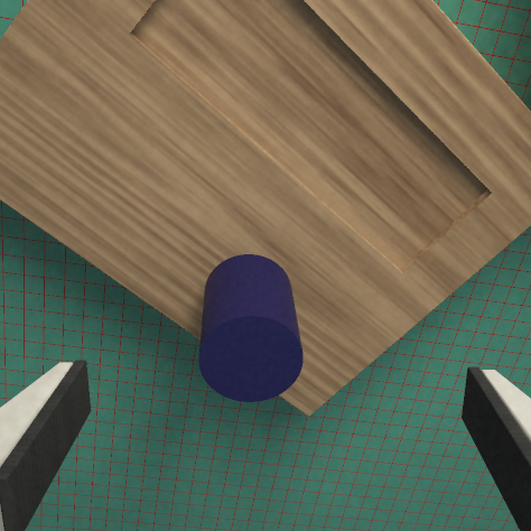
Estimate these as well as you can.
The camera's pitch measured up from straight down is 27 degrees.
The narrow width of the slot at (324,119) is 2 in.
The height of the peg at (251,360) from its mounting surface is 2 in.
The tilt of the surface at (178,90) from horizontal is 0 degrees.
